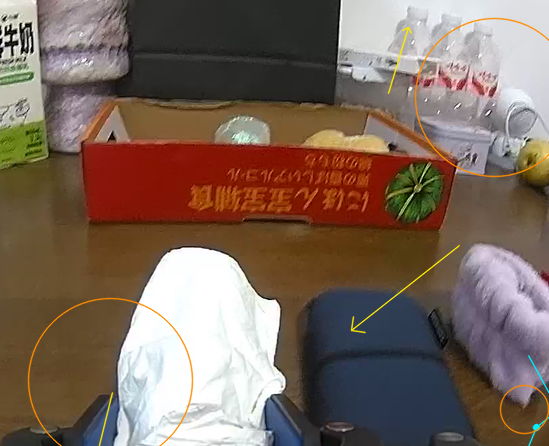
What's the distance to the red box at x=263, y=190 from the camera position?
0.415 metres.
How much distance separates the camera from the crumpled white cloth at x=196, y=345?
0.150 metres.
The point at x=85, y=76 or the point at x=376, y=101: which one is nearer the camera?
The point at x=85, y=76.
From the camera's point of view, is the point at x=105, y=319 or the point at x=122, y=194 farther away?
The point at x=122, y=194.
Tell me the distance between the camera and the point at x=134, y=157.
0.383 metres.
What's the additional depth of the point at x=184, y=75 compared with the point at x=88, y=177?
0.211 metres.
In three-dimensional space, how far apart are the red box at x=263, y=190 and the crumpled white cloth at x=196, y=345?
0.273 metres.
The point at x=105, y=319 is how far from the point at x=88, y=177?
0.147 metres.
